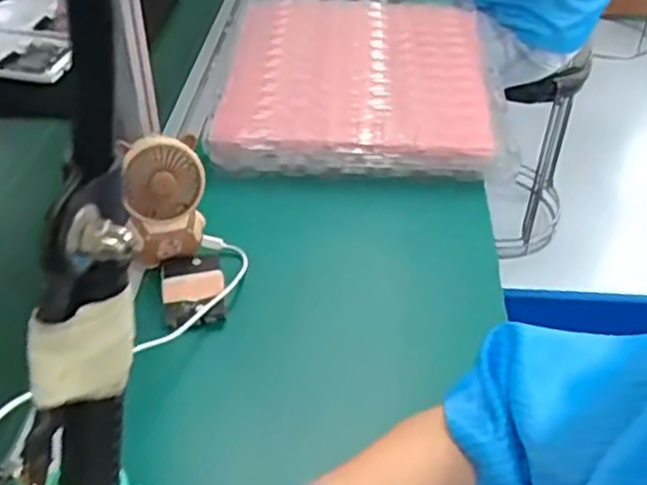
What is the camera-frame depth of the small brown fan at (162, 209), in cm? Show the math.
Opposite edges: (148, 135), (154, 267)
Actual size across the view ≈ 10.6 cm
Size in pixels = √((154 - 148)² + (267 - 135)²) = 132 px
Focal length ≈ 690 px
Distance = focal length × actual size / size in pixels = 690 × 10.6 / 132 = 55.4 cm
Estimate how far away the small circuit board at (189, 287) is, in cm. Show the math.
Opposite edges: (197, 255), (197, 325)
Actual size across the view ≈ 5.6 cm
Size in pixels = 325 - 255 = 70 px
Distance = focal length × actual size / size in pixels = 690 × 5.6 / 70 = 55.2 cm
